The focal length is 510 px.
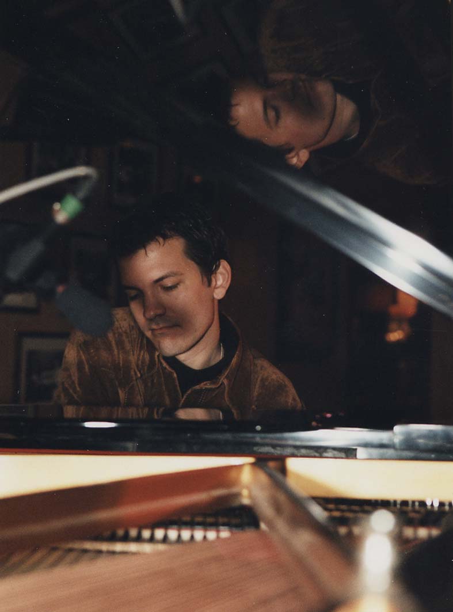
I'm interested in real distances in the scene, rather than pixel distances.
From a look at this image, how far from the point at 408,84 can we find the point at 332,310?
578mm

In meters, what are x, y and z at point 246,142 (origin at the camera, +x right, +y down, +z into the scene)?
(0.05, -0.39, 1.23)

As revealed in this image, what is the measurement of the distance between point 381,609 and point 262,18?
1233 mm

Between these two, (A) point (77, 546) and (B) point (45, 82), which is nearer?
(A) point (77, 546)

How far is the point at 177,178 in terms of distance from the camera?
123 cm

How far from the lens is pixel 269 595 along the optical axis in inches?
25.2

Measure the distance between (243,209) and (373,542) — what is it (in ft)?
2.47

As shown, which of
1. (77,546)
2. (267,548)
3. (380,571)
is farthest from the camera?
(77,546)

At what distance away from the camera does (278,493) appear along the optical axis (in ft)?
2.81

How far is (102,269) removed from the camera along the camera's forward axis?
49.0 inches

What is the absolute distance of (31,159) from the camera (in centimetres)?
126

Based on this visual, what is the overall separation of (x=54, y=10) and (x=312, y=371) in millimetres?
1063

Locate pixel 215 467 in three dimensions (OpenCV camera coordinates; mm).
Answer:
(-22, 326, 1032)

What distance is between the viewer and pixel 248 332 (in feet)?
4.08

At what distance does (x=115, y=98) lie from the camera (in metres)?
1.24

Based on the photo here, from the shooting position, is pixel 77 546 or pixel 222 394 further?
pixel 222 394

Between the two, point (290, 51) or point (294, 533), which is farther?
point (290, 51)

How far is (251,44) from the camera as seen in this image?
48.7 inches

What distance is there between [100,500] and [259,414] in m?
0.44

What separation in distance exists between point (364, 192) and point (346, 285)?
0.23 meters

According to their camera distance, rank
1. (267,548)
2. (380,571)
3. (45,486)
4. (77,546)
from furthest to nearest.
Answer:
(45,486)
(77,546)
(267,548)
(380,571)

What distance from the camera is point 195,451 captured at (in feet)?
3.74

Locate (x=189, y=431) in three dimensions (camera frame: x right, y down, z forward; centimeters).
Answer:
(-8, 28, 115)
